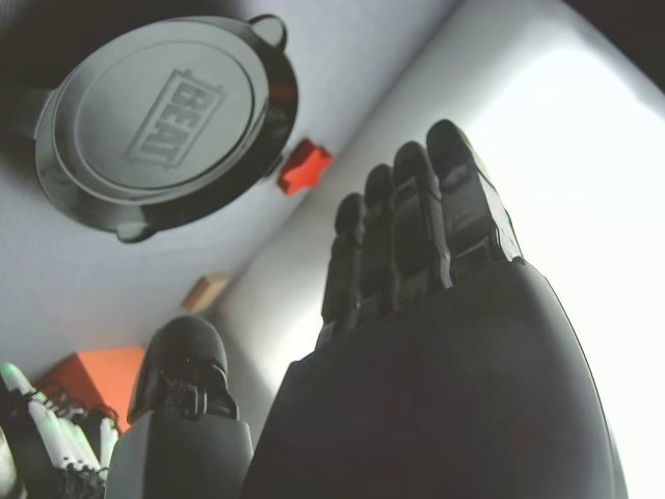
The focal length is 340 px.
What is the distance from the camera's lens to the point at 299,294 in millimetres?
444

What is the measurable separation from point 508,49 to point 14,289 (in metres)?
0.432

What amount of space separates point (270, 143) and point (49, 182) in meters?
0.139

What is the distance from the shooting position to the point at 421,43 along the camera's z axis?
314 millimetres

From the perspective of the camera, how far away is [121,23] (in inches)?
5.56

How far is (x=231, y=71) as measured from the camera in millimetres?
198

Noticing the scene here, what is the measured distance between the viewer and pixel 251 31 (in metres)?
0.167

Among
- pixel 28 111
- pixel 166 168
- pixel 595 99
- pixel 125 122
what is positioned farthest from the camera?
pixel 595 99

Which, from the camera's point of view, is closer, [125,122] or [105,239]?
[125,122]

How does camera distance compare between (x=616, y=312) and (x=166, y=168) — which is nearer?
(x=166, y=168)

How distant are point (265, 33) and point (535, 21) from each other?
261mm

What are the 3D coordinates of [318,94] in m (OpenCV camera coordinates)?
(-0.029, -0.135, 0.270)

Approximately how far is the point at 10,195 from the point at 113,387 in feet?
0.837

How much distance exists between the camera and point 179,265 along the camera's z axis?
1.099 ft

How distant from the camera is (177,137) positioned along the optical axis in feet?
0.696

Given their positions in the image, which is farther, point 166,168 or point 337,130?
point 337,130

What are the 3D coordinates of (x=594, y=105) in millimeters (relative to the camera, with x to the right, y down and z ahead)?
(217, -145, 307)

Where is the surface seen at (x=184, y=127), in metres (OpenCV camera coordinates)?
(-0.105, -0.084, 0.209)

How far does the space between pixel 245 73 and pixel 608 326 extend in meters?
0.405

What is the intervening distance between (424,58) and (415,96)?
3.3 cm

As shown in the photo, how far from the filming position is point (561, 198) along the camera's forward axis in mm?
336

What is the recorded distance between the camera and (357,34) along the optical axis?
0.248 meters

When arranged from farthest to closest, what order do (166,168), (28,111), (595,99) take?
1. (595,99)
2. (166,168)
3. (28,111)
